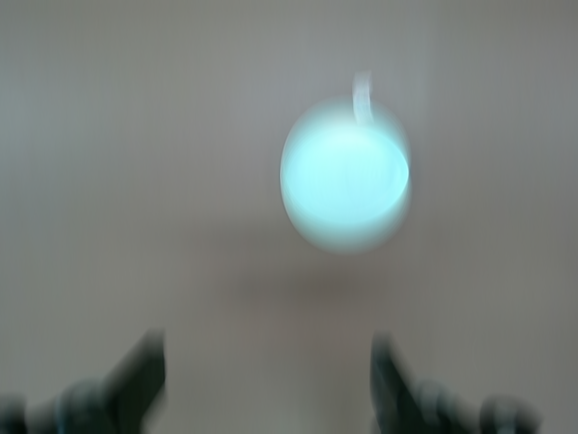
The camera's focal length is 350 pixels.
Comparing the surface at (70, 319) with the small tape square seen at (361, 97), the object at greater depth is the surface at (70, 319).
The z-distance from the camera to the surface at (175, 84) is 508mm.
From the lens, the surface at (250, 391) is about 614mm away.
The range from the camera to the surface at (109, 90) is 517mm.
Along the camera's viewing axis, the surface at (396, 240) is 537mm out.
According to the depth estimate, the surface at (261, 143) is 519mm from the camera.
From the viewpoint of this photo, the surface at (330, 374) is 595mm away.
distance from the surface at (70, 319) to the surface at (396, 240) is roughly 570mm
